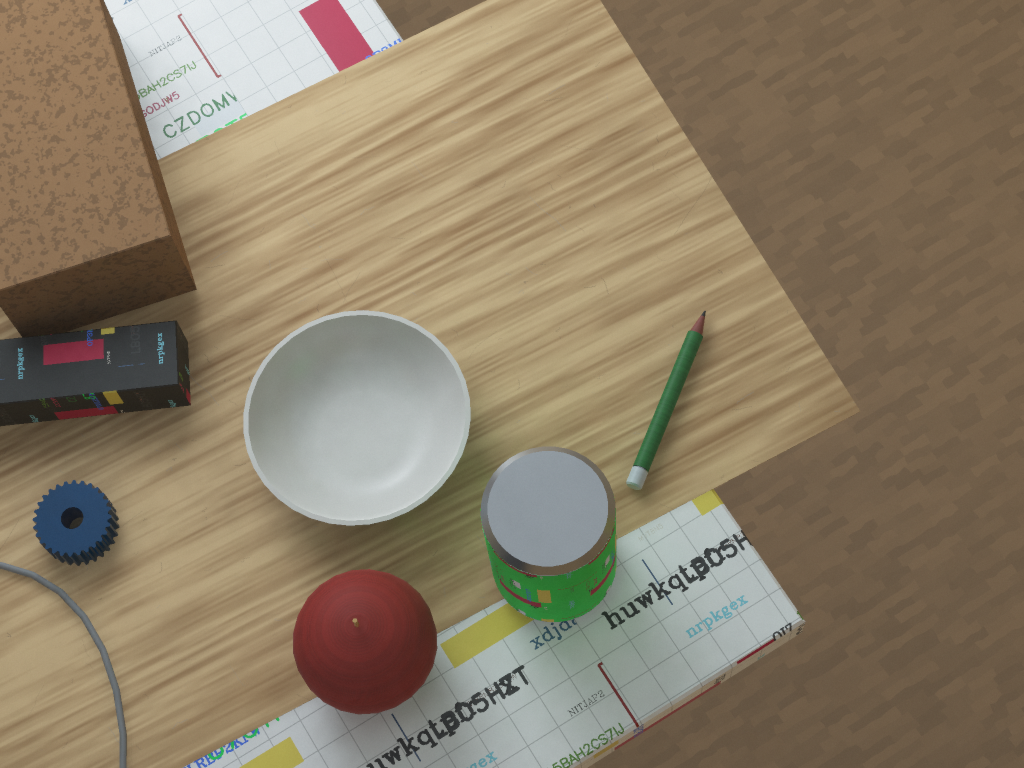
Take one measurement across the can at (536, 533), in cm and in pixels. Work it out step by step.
Real size: about 7.1 cm
Opposite edges: (484, 535), (615, 532)
Apparent size = sqrt((615 - 484)^2 + (535 - 532)^2) = 131 px
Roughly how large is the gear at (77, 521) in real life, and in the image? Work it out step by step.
Real size: about 4.6 cm
Opposite edges: (48, 551), (104, 495)
Apparent size = sqrt((104 - 48)^2 + (551 - 495)^2) = 79 px
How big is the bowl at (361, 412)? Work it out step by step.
Real size: about 13.5 cm
Opposite edges: (277, 497), (436, 338)
Apparent size = sqrt((436 - 277)^2 + (497 - 338)^2) = 225 px
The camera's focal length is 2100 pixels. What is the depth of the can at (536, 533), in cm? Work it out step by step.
Distance = focal length * real size / apparent size = 2100 * 7.1 / 131 = 113.8 cm
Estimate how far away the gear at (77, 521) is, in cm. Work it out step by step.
Distance = focal length * real size / apparent size = 2100 * 4.6 / 79 = 122.3 cm
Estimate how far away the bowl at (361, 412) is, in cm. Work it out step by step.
Distance = focal length * real size / apparent size = 2100 * 13.5 / 225 = 126.0 cm
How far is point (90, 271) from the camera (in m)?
1.25
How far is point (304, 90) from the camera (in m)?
1.37
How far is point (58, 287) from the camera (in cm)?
125.9
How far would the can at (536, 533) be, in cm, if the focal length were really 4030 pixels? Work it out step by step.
Distance = focal length * real size / apparent size = 4030 * 7.1 / 131 = 218.4 cm
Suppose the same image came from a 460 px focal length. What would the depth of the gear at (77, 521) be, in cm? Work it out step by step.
Distance = focal length * real size / apparent size = 460 * 4.6 / 79 = 26.8 cm
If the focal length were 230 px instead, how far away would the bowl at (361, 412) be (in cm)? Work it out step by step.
Distance = focal length * real size / apparent size = 230 * 13.5 / 225 = 13.8 cm
